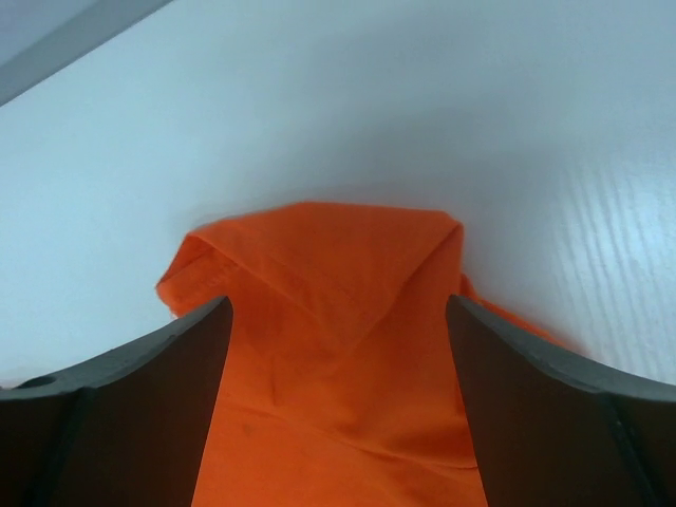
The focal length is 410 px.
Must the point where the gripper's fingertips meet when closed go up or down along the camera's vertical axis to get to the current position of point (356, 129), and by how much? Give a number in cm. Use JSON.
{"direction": "up", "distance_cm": 8.2}

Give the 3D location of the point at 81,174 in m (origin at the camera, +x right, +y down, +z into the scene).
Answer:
(-0.183, -0.053, 0.278)

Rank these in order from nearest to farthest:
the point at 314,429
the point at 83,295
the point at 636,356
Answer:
the point at 636,356 → the point at 314,429 → the point at 83,295

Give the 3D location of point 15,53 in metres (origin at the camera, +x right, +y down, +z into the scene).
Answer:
(-0.216, -0.129, 0.262)

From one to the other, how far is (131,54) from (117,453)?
25.4cm

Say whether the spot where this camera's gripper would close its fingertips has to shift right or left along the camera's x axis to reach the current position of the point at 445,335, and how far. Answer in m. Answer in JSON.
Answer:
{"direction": "right", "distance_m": 0.052}

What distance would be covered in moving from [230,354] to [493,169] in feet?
0.581

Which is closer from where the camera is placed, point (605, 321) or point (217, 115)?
point (605, 321)

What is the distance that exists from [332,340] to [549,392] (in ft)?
0.487

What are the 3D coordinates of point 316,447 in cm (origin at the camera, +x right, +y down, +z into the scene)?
(-1.7, 11.7, 24.0)

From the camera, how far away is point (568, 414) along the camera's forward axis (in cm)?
6.9

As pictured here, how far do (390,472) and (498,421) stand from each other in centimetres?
14.7

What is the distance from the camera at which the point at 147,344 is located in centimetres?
9.3

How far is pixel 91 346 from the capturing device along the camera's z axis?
30.5cm

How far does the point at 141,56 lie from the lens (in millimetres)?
246

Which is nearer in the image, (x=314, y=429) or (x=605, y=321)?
(x=605, y=321)

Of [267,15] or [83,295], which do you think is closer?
[267,15]

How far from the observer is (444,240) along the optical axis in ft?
0.641

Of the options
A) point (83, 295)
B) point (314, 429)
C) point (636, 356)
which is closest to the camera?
point (636, 356)

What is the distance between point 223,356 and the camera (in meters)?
0.138

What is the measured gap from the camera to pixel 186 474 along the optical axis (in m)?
0.104

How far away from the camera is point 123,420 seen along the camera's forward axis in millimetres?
74

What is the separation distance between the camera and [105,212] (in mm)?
277

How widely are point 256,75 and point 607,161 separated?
18.4 centimetres

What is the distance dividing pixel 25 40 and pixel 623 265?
1.199 ft

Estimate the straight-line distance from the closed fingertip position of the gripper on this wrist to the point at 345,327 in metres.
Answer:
0.066

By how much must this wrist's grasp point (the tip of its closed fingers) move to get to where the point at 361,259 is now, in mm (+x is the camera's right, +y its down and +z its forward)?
(10, -14, 58)
